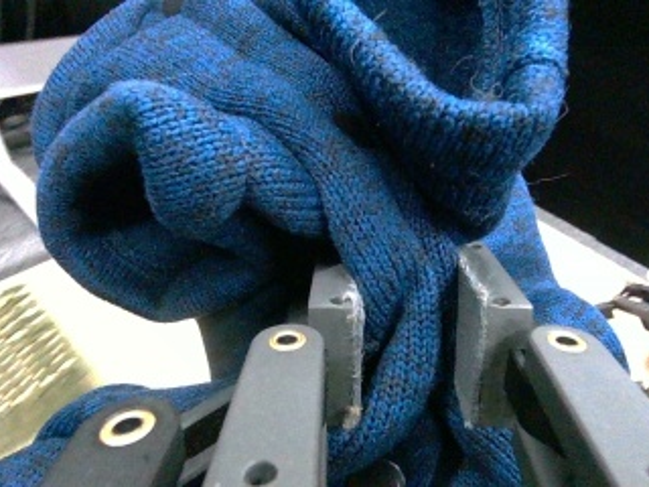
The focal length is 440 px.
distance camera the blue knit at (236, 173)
3.1 in.
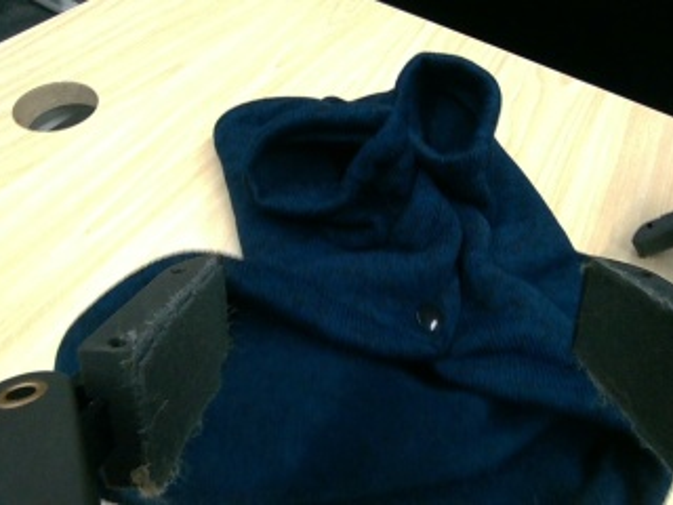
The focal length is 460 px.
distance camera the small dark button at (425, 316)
7.2 in.
